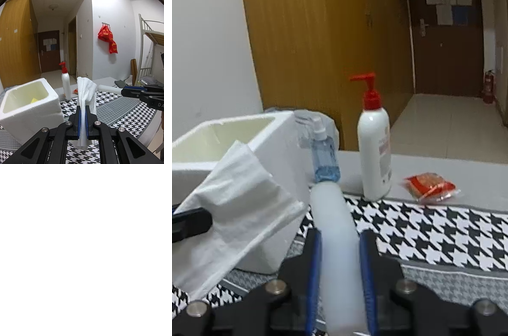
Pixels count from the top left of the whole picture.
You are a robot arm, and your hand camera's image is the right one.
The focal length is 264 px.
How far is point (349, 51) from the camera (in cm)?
158.2
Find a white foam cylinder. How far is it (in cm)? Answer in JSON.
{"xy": [337, 250], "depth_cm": 11.4}
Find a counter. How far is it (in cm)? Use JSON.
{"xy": [490, 263], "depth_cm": 27.8}
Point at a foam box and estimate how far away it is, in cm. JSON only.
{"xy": [270, 146], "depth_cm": 30.4}
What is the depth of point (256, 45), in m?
1.528
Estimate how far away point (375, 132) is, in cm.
37.4
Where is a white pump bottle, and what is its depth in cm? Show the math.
Pixel: (373, 151)
Edge pixels: (367, 72), (380, 199)
Size in pixels = √((380 - 367)² + (199 - 72)²) = 128 px
Actual size ≈ 20.0 cm
Distance from the camera = focal length × actual size / size in pixels = 264 × 20.0 / 128 = 41.2 cm
